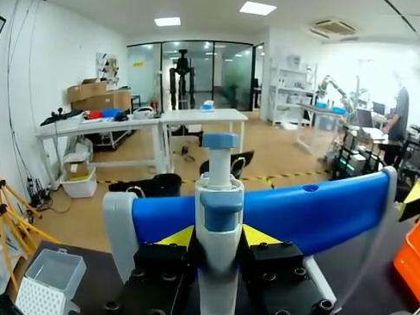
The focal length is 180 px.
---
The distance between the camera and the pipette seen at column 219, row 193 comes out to 0.08 m.
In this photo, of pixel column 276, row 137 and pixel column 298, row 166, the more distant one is pixel column 276, row 137.
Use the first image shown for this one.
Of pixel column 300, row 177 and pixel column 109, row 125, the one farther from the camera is pixel column 300, row 177.
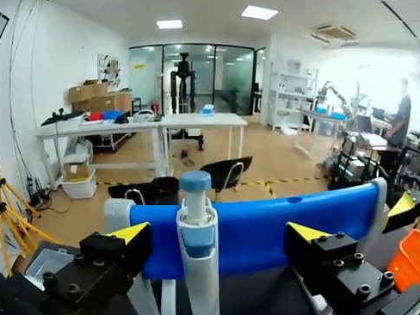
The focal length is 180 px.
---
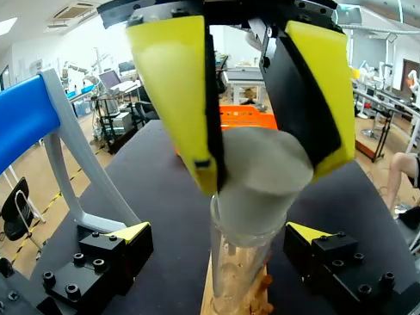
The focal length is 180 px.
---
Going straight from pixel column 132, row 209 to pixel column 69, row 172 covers 2.15 m.
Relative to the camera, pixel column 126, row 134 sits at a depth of 2.36 m.
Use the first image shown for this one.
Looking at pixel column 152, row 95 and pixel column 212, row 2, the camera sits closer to pixel column 212, row 2.
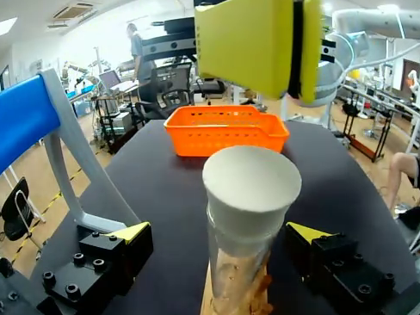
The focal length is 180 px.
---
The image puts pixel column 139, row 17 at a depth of 3.91 m.
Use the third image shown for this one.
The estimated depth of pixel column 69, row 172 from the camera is 1.76 m.
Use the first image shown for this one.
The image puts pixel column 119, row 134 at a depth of 2.94 m.
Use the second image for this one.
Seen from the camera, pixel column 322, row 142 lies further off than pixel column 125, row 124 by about 2.05 m.
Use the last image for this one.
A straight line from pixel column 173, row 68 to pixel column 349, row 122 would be 3.07 m long.
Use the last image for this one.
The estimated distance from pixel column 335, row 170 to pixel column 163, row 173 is 0.41 m.
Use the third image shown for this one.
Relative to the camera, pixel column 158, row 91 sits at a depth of 0.07 m.
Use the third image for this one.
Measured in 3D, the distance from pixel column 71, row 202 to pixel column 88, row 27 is 5.86 m.
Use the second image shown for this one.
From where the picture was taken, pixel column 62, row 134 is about 1.42 m away.
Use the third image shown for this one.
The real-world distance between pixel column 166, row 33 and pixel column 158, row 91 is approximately 0.03 m.
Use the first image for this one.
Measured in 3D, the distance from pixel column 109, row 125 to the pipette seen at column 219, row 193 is 1.67 m.
